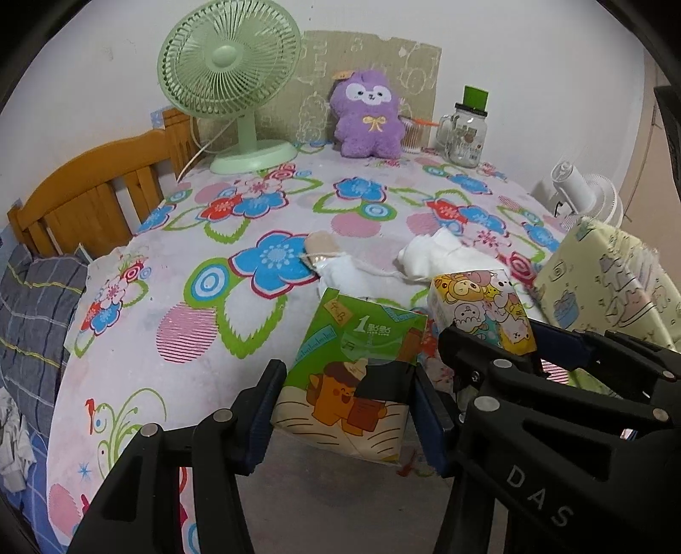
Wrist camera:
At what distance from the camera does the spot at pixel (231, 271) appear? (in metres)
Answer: 0.221 metres
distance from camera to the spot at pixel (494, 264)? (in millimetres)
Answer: 205 millimetres
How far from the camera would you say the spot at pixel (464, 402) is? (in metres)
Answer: 0.106 metres
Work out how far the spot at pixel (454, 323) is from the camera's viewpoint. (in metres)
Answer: 0.120 metres
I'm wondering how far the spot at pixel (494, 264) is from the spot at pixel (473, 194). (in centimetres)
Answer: 22.9 centimetres
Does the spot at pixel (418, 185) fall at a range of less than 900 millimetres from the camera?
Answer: Yes
